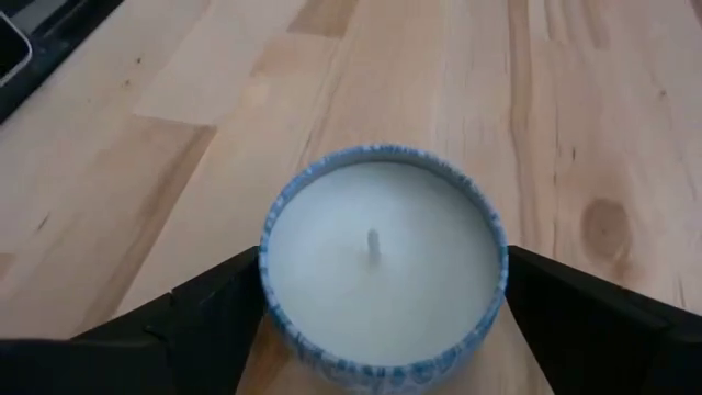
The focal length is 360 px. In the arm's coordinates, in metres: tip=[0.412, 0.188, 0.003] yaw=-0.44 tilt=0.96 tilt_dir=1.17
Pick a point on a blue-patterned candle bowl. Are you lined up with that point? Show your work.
Blue-patterned candle bowl: pixel (382, 263)
Where the gripper would land if lowered straight down: (392, 258)
Gap right in the picture: about -0.003 m
Gap up in the picture: about -0.008 m
Picture right, in the arm's axes = (cos(yaw), sin(yaw)) = (cos(-0.44), sin(-0.44)) = (0.905, -0.426)
Picture up, in the arm's axes = (-sin(yaw), cos(yaw)) = (0.426, 0.905)
Move = gap right * picture right + gap up * picture up = -0.003 * (0.905, -0.426) + (-0.008) * (0.426, 0.905) = (-0.006, -0.006) m
Goal = tip + move = (0.412, 0.188) + (-0.006, -0.006) = (0.406, 0.182) m
Length of the move = sqrt((-0.006)^2 + (-0.006)^2) = 0.008 m
Lined up (within 0.02 m)? 0.008 < 0.02, so yes
